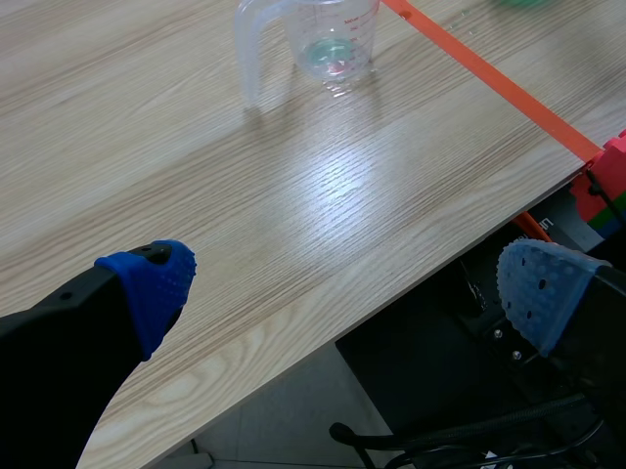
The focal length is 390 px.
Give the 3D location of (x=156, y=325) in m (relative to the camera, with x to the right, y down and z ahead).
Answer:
(-0.041, 0.021, 0.098)

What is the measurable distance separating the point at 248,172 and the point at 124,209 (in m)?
0.106

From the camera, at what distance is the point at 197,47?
394mm

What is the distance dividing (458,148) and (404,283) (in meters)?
0.128

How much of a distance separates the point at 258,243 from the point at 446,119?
7.53 inches

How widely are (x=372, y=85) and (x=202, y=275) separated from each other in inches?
8.88

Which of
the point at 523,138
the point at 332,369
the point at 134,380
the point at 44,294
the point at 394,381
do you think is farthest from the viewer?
the point at 332,369

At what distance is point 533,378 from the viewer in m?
0.433

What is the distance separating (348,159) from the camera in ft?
1.045

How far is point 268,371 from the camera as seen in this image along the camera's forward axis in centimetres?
25.2

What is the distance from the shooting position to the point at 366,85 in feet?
1.154

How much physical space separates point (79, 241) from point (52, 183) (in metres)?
0.071

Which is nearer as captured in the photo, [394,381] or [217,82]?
[217,82]

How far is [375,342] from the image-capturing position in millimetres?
481

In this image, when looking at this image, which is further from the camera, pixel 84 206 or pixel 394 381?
pixel 394 381

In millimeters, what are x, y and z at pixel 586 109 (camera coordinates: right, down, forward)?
(228, -112, 321)

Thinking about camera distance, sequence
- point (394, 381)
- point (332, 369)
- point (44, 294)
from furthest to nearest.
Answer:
1. point (332, 369)
2. point (394, 381)
3. point (44, 294)

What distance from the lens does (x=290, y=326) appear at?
0.864 feet

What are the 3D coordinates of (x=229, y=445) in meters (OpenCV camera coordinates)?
(-0.193, 0.453, 0.850)

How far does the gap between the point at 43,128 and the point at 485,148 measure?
401mm

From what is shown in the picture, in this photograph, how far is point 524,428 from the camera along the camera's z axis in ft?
1.330

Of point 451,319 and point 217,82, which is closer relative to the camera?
point 217,82

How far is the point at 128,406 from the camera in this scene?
0.249m
